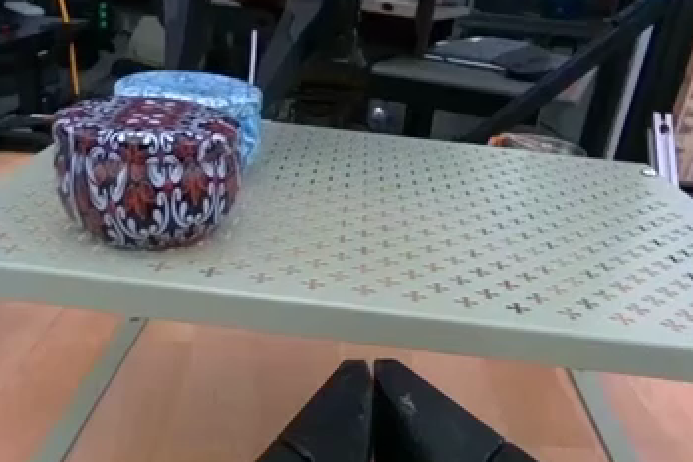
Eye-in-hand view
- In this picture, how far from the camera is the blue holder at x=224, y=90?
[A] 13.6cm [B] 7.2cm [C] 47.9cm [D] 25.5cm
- [D]
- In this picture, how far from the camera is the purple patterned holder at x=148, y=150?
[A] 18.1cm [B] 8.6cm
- [A]
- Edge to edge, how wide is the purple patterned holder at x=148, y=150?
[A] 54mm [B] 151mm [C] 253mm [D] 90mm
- [A]
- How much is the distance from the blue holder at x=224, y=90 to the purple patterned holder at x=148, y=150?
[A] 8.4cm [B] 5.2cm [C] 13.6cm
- [A]
